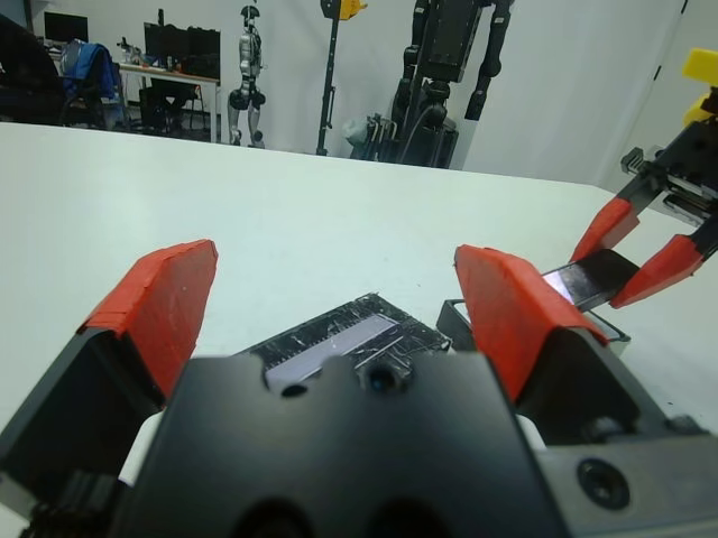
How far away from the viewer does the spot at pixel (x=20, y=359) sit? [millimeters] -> About 150 millimeters
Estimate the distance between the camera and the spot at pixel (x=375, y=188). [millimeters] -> About 516 millimeters
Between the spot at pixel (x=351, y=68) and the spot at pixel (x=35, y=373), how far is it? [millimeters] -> About 2772 millimeters
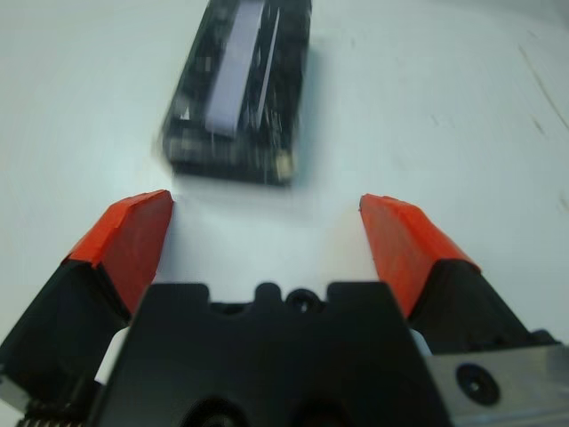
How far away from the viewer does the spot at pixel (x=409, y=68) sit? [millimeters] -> About 157 millimeters
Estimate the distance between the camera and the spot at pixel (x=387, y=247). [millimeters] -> About 98 millimeters
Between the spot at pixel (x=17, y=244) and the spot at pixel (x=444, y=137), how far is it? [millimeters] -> About 203 millimeters
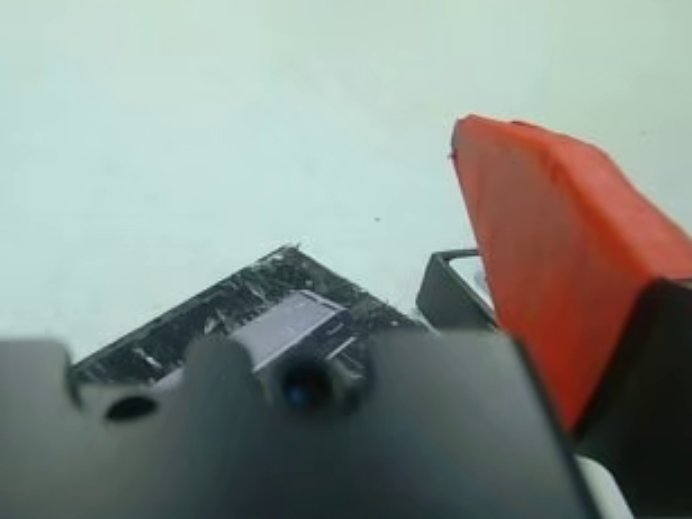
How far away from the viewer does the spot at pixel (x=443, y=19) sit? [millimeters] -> About 586 millimeters
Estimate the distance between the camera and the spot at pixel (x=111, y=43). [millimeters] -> About 383 millimeters
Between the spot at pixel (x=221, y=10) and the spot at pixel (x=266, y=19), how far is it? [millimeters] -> About 35 millimeters
